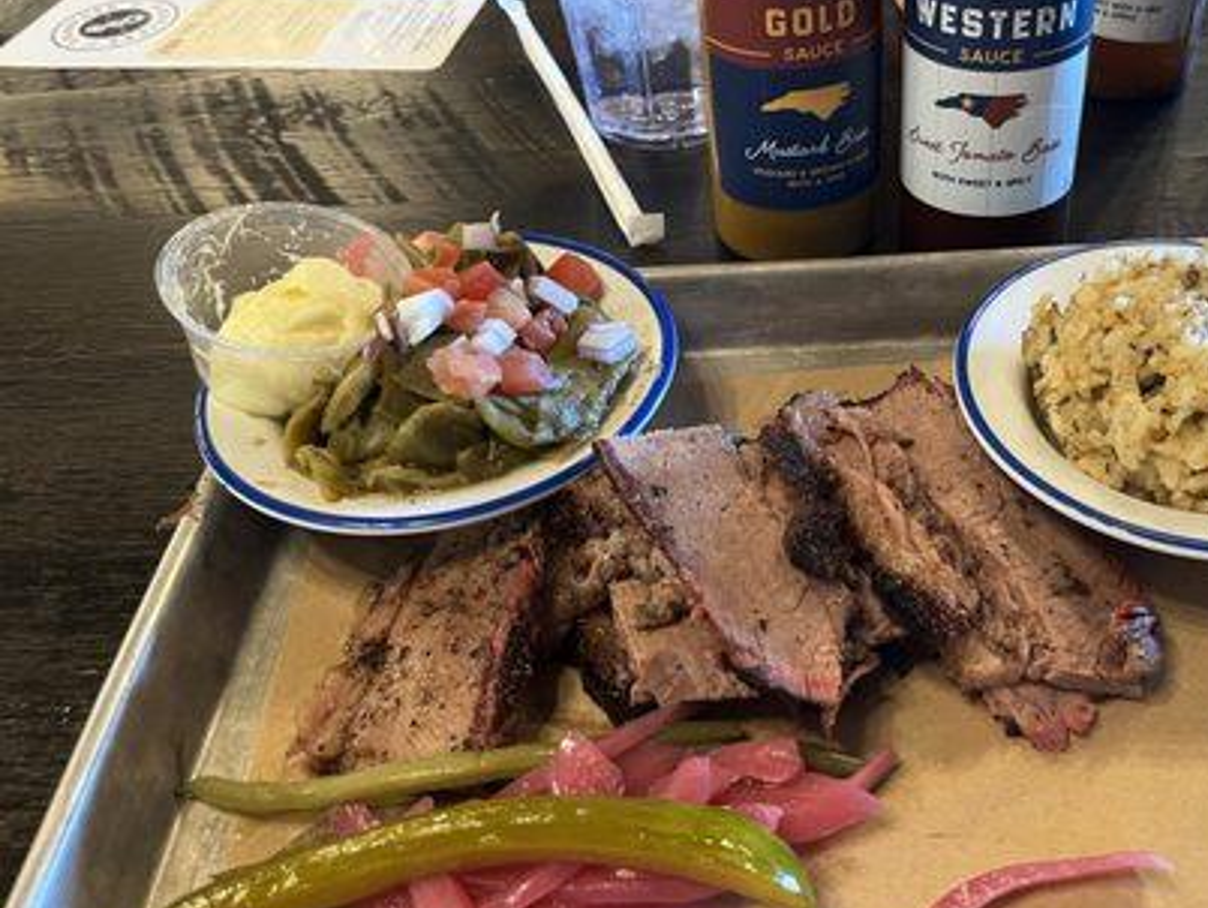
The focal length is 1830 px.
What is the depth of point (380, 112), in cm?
74.3
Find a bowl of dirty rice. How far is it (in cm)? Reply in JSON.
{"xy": [1206, 395], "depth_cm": 47.0}
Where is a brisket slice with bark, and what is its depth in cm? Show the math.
Pixel: (978, 560)
Opposite edges: (821, 395), (1125, 696)
Size in pixels = sqrt((1125 - 821)**2 + (696 - 395)**2) = 428 px
Physical size ~ 11.5 cm
Distance = focal length * physical size / size in pixels = 1830 * 11.5 / 428 = 49.2 cm
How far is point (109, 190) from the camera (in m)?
0.698
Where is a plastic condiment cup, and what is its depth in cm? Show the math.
Pixel: (247, 269)
Opposite edges: (208, 389), (314, 205)
Size in pixels = sqrt((314 - 208)**2 + (389 - 205)**2) = 212 px
Physical size ~ 6.5 cm
Distance = focal length * physical size / size in pixels = 1830 * 6.5 / 212 = 56.1 cm
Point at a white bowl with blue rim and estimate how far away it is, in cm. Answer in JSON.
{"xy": [1173, 527], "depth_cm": 46.8}
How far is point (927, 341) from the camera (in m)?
0.592
